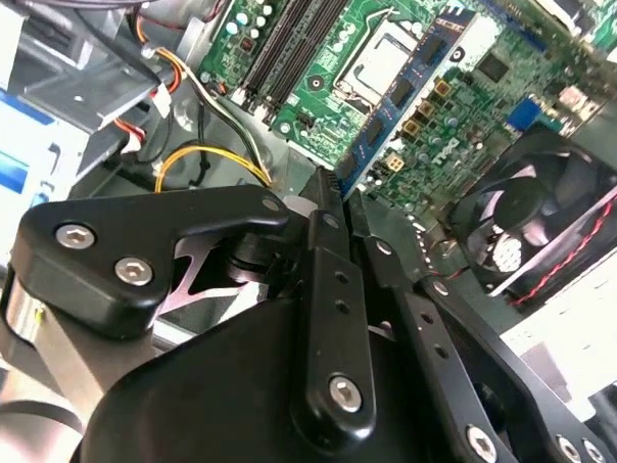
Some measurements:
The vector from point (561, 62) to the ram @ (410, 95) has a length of 0.229 meters.
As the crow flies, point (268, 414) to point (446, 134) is 0.310 meters.
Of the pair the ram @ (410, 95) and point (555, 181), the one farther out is point (555, 181).
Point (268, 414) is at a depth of 0.065 meters.
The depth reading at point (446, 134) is 0.330 meters.
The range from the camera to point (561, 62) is 0.299 meters.
